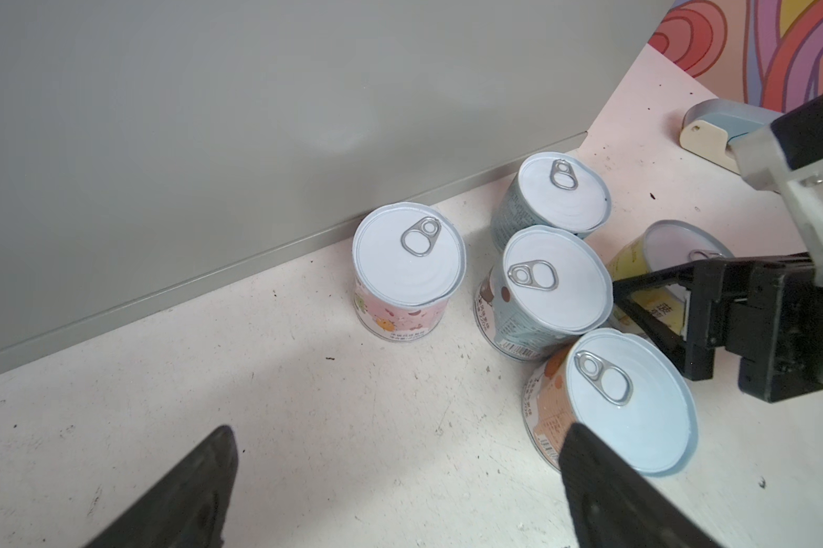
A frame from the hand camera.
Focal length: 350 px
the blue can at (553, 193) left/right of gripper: right
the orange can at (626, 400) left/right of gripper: right
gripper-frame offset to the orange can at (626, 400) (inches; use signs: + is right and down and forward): [5.1, 2.9, 3.1]
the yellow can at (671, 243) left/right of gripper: right
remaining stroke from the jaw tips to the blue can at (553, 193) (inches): 7.8
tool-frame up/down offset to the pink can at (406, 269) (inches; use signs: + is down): 1.0
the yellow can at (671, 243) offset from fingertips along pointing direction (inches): 6.6
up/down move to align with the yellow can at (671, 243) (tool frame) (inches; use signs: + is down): 1.0
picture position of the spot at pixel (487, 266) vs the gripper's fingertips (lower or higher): higher
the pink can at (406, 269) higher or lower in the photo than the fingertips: higher
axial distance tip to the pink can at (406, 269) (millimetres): 132
